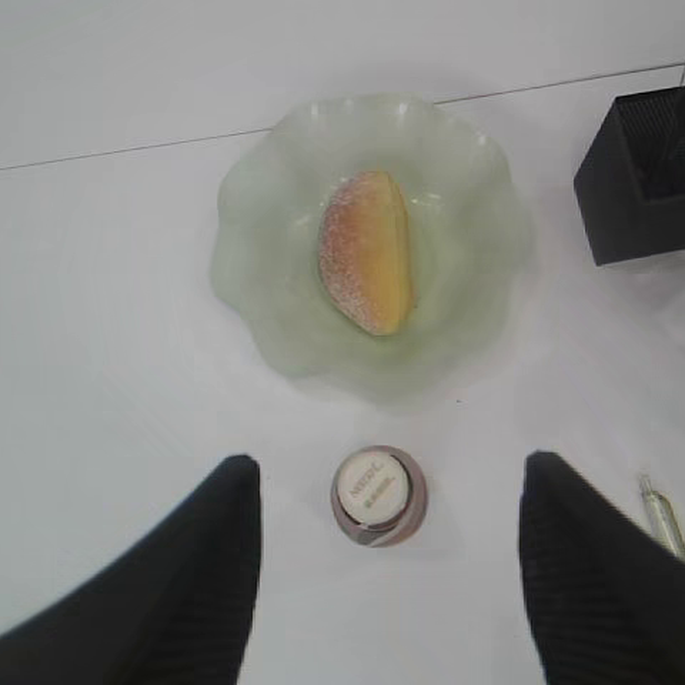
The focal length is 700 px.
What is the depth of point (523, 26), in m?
0.585
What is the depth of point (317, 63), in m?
0.583
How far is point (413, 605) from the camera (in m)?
0.458
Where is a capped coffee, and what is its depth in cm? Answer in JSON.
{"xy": [380, 495], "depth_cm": 31.7}
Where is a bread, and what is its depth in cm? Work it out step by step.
Position in the image: (367, 251)
Endpoints: (359, 172), (370, 335)
Span in the image = sqrt((370 - 359)**2 + (335 - 172)**2) = 163 px
Actual span ~ 11.4 cm
Distance = focal length * actual span / span in the image = 700 * 11.4 / 163 = 49.0 cm
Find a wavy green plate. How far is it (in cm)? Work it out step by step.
Position in the image: (264, 214)
Endpoints: (217, 202), (517, 280)
Span in the image = sqrt((517 - 217)**2 + (280 - 202)**2) = 310 px
Actual span ~ 21.2 cm
Distance = focal length * actual span / span in the image = 700 * 21.2 / 310 = 47.9 cm
